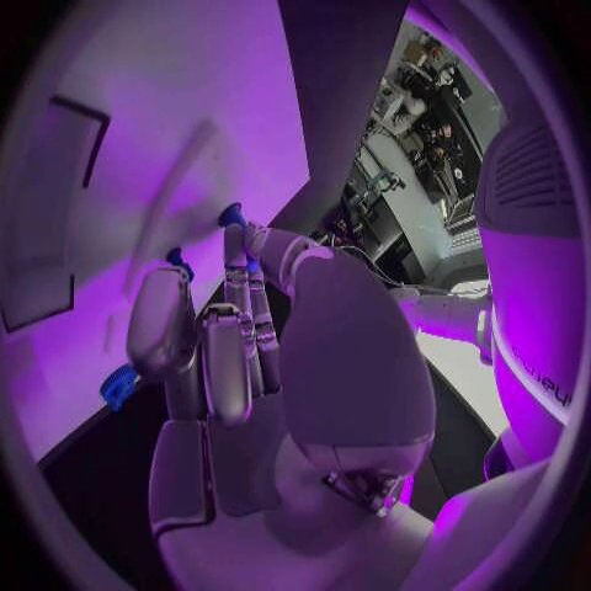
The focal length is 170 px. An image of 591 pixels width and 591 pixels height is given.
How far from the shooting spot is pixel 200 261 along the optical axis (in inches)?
5.52

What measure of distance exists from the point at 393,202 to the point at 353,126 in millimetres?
2585

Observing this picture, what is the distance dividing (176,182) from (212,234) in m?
0.061

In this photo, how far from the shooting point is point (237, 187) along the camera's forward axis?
10.9cm

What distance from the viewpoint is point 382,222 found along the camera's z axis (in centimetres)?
121.0

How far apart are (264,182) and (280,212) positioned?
0.090m

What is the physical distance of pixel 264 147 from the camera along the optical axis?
0.320 ft

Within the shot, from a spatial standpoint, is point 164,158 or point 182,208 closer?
point 164,158

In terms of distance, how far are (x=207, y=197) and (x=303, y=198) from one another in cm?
19.2

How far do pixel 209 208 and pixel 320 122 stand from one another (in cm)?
11.6

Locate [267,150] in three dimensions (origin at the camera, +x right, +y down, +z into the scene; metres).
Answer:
(-0.017, -0.084, 0.103)

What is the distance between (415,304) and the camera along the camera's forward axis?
14.82 inches

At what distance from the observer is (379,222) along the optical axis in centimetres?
121.3

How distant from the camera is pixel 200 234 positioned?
11.1 cm

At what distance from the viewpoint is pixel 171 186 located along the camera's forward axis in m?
0.064

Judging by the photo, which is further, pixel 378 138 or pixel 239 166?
pixel 378 138

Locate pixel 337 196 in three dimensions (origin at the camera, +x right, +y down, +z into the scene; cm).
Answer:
(13.6, -22.8, 43.8)

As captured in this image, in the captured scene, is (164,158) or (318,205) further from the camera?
(318,205)

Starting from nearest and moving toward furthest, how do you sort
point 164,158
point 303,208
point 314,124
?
point 164,158, point 314,124, point 303,208

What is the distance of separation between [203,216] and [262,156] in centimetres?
5.5

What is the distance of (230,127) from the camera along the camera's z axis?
6.7cm

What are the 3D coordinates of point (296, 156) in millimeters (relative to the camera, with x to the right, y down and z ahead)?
(5, -106, 138)

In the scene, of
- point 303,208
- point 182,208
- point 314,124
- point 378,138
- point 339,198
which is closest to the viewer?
point 182,208
